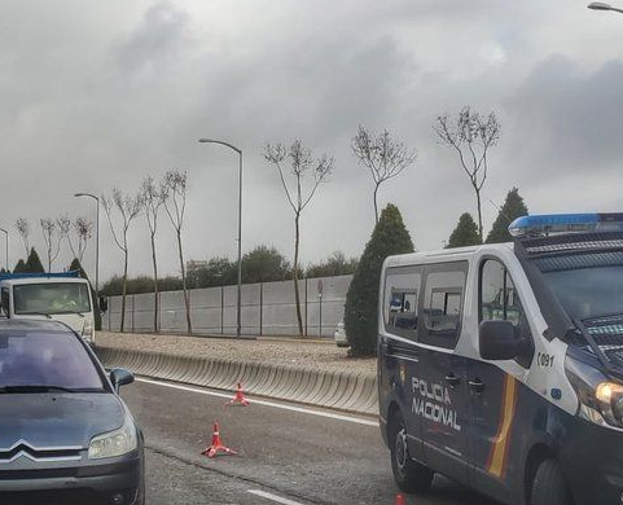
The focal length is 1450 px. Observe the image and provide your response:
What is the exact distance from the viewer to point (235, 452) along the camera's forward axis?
50.4 feet

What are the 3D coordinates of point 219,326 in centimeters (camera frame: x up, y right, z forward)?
(-380, -465, 7412)

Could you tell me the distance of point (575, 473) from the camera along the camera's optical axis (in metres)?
7.52

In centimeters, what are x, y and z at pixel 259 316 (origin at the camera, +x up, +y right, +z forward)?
(-301, -240, 6800)

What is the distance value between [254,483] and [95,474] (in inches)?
138

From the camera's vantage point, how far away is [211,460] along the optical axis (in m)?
14.7

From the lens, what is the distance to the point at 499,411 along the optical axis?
8903 mm

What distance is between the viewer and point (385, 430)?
39.9ft

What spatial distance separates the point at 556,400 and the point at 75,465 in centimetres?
325

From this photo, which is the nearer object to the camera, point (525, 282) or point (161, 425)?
point (525, 282)

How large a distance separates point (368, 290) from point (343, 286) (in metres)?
20.5

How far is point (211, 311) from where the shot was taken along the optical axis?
2983 inches

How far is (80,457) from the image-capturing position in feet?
31.0

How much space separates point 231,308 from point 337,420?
5302cm

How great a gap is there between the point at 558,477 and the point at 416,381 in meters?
3.24

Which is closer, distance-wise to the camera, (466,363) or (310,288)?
(466,363)

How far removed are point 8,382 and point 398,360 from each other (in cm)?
303

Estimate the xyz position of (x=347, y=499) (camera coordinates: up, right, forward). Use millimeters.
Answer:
(-1979, 293, 11620)

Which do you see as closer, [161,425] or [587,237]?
[587,237]

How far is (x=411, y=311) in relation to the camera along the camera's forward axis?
1123cm

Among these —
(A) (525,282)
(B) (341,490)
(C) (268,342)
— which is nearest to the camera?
(A) (525,282)

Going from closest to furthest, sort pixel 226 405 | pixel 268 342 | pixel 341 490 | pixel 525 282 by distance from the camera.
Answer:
1. pixel 525 282
2. pixel 341 490
3. pixel 226 405
4. pixel 268 342

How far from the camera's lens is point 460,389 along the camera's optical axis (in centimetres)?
978
